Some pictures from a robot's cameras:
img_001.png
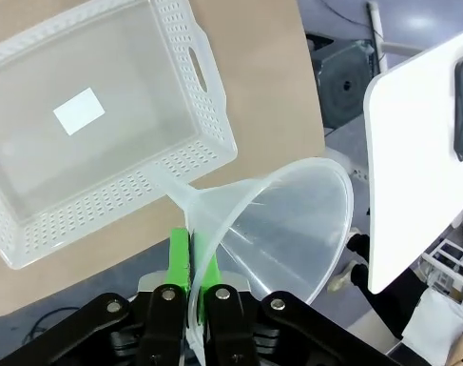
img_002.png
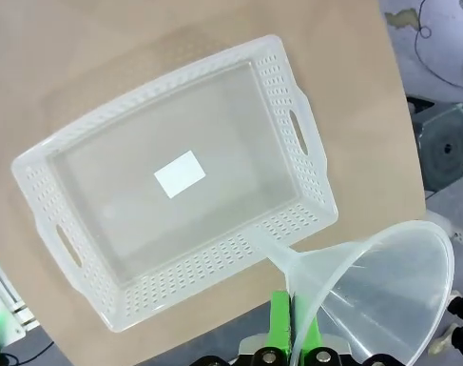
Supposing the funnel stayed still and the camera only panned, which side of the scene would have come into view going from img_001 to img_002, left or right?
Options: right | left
left
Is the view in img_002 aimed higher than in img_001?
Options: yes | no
yes
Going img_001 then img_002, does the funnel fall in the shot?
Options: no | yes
yes
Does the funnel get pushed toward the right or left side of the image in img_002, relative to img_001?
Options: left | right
right
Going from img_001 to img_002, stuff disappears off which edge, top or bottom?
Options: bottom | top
bottom
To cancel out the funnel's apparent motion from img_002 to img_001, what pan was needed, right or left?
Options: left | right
left
